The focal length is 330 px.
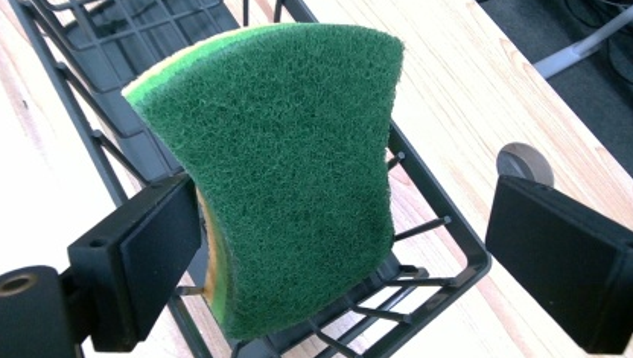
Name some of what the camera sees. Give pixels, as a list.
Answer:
- sponge (283, 171)

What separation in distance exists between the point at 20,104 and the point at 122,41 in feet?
0.23

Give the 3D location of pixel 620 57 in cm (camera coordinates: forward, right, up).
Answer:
(130.3, 119.8, 48.0)

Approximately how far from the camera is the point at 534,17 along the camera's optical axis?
127.7 centimetres

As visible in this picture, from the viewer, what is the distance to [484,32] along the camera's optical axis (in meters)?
0.29

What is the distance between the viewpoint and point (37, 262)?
17.1 centimetres

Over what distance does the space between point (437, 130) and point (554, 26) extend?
4.728ft

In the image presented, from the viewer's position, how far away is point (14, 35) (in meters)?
0.21

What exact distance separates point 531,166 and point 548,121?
0.157 feet

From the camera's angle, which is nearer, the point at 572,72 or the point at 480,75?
the point at 480,75

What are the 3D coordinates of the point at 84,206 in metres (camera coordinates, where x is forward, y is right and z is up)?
(0.184, -0.131, -0.015)

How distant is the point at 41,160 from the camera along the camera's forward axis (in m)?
0.19

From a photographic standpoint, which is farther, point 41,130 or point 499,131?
point 499,131

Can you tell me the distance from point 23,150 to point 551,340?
347 mm

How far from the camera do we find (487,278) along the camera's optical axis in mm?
221

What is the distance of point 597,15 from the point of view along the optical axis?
4.452ft

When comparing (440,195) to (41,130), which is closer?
(440,195)

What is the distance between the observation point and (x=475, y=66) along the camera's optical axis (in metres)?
0.28
